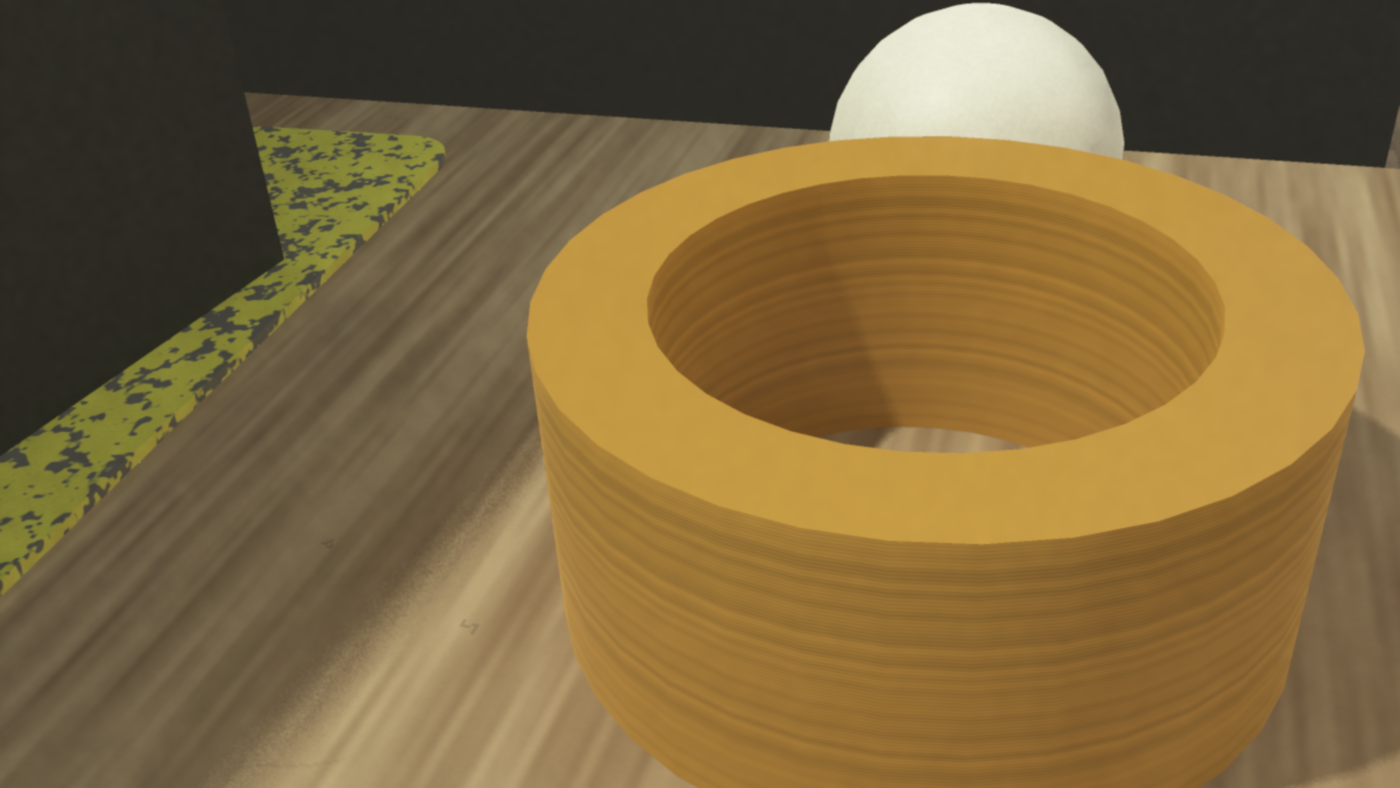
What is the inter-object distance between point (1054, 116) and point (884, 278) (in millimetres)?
48

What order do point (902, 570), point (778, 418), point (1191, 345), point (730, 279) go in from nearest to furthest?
point (902, 570) < point (1191, 345) < point (730, 279) < point (778, 418)

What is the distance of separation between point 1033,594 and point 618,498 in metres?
0.048

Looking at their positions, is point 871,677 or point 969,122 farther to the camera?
point 969,122

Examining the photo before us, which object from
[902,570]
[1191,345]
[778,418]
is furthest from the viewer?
[778,418]

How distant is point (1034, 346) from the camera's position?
8.89 inches

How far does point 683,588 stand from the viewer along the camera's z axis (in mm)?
159

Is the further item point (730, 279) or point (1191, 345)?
point (730, 279)

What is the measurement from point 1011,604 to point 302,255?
0.211 meters

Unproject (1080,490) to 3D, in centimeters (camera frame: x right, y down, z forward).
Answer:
(4.1, 1.0, 14.7)

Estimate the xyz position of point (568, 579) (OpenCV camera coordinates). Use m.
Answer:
(-0.018, 0.025, 0.188)

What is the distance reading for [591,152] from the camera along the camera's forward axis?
0.356 meters

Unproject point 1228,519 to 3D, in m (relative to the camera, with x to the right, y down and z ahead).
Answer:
(0.056, 0.013, 0.147)

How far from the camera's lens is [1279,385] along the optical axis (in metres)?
0.162

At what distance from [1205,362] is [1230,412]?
0.105 feet

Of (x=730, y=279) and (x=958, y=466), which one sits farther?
(x=730, y=279)

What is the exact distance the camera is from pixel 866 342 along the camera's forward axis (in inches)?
9.21

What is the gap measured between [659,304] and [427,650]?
2.40 inches

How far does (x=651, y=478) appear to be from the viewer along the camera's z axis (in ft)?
0.502

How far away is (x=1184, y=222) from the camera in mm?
199

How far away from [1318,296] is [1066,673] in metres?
0.065

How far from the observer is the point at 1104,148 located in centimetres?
25.2

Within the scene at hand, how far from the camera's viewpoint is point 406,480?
0.780 feet
